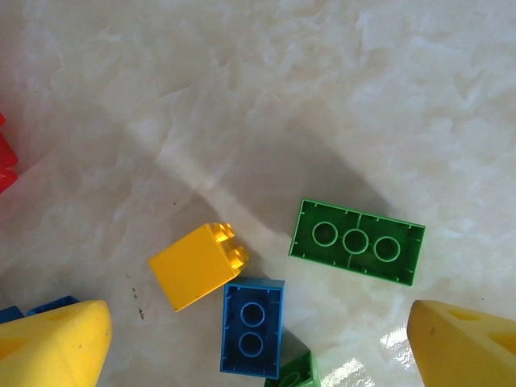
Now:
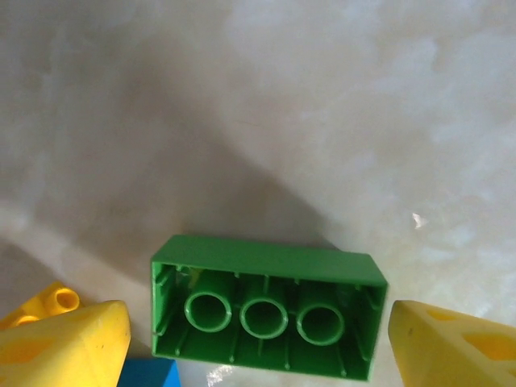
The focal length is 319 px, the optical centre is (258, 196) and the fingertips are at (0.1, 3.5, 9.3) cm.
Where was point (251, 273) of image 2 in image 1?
[353, 211]
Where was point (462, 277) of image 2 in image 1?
[468, 250]
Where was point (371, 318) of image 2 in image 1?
[415, 247]
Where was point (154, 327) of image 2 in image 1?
[294, 238]
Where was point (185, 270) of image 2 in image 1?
[318, 206]
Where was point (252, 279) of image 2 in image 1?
[351, 218]
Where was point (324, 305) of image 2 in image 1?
[389, 237]
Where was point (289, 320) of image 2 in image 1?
[369, 244]
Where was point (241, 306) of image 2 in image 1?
[343, 233]
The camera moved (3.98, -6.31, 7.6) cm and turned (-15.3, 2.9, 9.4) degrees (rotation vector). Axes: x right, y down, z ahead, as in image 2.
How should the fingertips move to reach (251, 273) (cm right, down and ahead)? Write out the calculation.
In image 1: (353, 211)
Lens distortion: small
With the camera's turn undone = (353, 211) rotated by (15.3, -2.9, -9.4) degrees = (332, 111)
Shift in y = 111 - 273 = -162 px
Pixels from centre = 111 - 196 = -85 px
Depth = (focal length * move down - pixels from centre * move ahead) / shift = (319 * (-6.31) - (-85) * 7.6) / (-162) = (-2012.89 - (-646)) / (-162) = -1366.89 / (-162) = 8.4 cm
Right of the camera = (x - centre x) * depth / focal length = (251 - 258) * 8.4 / 319 = -0.2 cm
Down from the camera = (y - centre y) * depth / focal length = (273 - 196) * 8.4 / 319 = 2.0 cm
Offset = (right, down, depth) - fingertips = (-0.2, 2.0, 8.4) - (0.1, 3.5, 9.3) = (-0.3, -1.5, -0.9) cm
Between the fingers? maybe
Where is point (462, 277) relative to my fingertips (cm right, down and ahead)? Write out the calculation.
In image 1: (468, 250)
Lens distortion: small
With the camera's turn undone = (468, 250) rotated by (15.3, -2.9, -9.4) degrees = (445, 131)
Shift in y = 131 - 277 = -146 px
Pixels from centre = 131 - 196 = -65 px
Depth = (focal length * move down - pixels from centre * move ahead) / shift = (319 * (-6.31) - (-65) * 7.6) / (-146) = (-2012.89 - (-494)) / (-146) = -1518.89 / (-146) = 10.4 cm
Right of the camera ≈ 6.8 cm
Down from the camera ≈ 2.7 cm
Offset = (right, down, depth) - fingertips = (6.8, 2.7, 10.4) - (0.1, 3.5, 9.3) = (6.7, -0.8, 1.1) cm
Between the fingers? no
